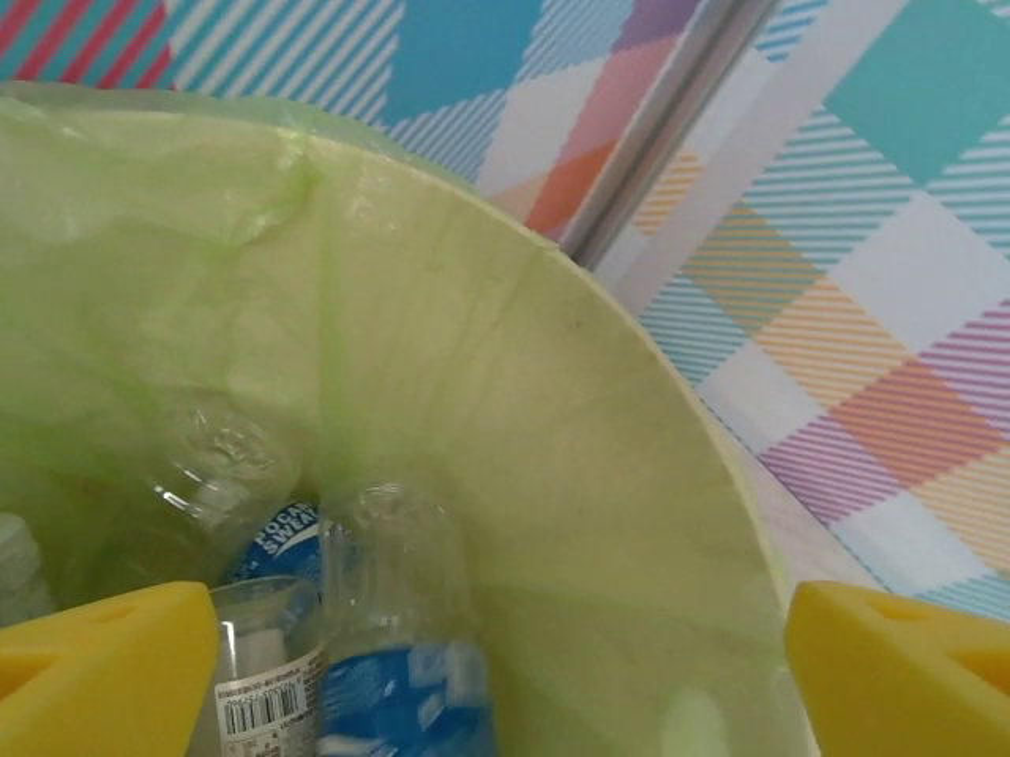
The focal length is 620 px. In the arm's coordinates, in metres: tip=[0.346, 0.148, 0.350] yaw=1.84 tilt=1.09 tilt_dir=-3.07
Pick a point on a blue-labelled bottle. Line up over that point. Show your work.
Blue-labelled bottle: at (395, 678)
Going straight down, the gripper lands at: (343, 721)
Error right in the picture ≈ 0.016 m
Error up in the picture ≈ 0.014 m
Picture right, in the arm's axes = (cos(yaw), sin(yaw)) = (cos(1.84), sin(1.84)) = (-0.266, 0.964)
Picture up, in the arm's axes = (-sin(yaw), cos(yaw)) = (-0.964, -0.266)
Move = error right × picture right + error up × picture up = 0.016 × (-0.266, 0.964) + 0.014 × (-0.964, -0.266) = (-0.018, 0.012) m
Goal = tip + move = (0.346, 0.148) + (-0.018, 0.012) = (0.328, 0.160) m
Distance to move = √((-0.018)² + 0.012²) = 0.022 m
Lined up to begin with (within 0.02 m)? 0.022 ≥ 0.02, so no
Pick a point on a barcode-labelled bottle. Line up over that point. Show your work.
Barcode-labelled bottle: at (261, 686)
Going straight down, the gripper lands at: (343, 721)
Error right in the picture ≈ -0.029 m
Error up in the picture ≈ 0.012 m
Picture right, in the arm's axes = (cos(yaw), sin(yaw)) = (cos(1.84), sin(1.84)) = (-0.266, 0.964)
Picture up, in the arm's axes = (-sin(yaw), cos(yaw)) = (-0.964, -0.266)
Move = error right × picture right + error up × picture up = -0.029 × (-0.266, 0.964) + 0.012 × (-0.964, -0.266) = (-0.004, -0.031) m
Goal = tip + move = (0.346, 0.148) + (-0.004, -0.031) = (0.342, 0.117) m
Distance to move = √((-0.004)² + (-0.031)²) = 0.031 m
Lined up to begin with (within 0.02 m)? 0.031 ≥ 0.02, so no
